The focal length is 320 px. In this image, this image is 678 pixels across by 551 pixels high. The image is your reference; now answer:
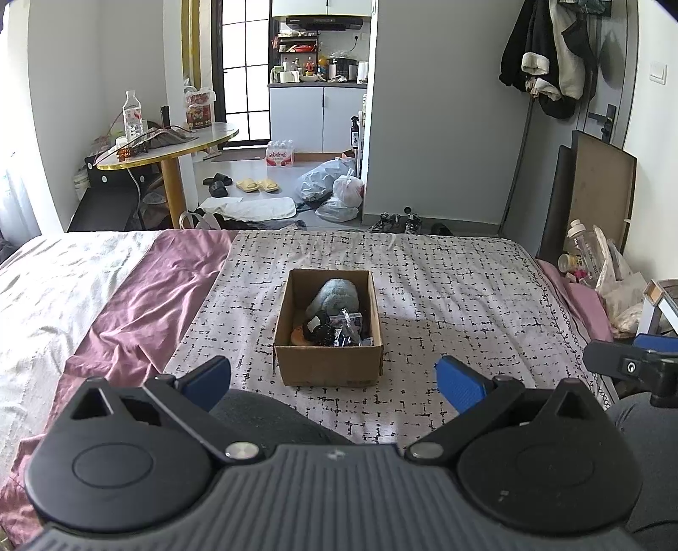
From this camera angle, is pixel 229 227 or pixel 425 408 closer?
pixel 425 408

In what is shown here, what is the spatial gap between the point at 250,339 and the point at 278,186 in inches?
70.78

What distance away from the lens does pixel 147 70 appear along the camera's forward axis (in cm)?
115.1

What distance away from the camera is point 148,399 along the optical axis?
0.077m

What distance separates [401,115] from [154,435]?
165.4 centimetres

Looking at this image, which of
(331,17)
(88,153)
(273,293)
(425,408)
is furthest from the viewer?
(331,17)

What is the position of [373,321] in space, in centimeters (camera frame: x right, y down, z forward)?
(6.0, 5.7, 48.1)

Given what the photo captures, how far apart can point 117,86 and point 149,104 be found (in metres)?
0.242

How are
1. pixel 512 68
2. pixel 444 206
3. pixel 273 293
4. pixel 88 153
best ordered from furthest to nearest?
pixel 444 206, pixel 88 153, pixel 512 68, pixel 273 293

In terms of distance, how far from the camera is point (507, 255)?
77.1 centimetres

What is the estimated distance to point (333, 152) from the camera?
261.6 centimetres

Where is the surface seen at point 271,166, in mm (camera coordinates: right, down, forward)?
(-538, -996, 2522)

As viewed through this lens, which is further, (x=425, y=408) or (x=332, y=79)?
(x=332, y=79)

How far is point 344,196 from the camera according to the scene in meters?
1.720

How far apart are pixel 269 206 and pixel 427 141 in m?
1.016

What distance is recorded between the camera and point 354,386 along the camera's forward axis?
0.468m

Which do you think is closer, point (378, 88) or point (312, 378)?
point (312, 378)

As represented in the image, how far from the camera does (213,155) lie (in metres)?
2.853

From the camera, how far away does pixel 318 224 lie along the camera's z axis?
1.767 meters

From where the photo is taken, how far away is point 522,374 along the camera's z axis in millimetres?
470

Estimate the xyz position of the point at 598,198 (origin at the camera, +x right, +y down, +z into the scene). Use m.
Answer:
(0.869, -0.280, 0.737)

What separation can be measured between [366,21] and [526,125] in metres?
1.829

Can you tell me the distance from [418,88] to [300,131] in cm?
144.1
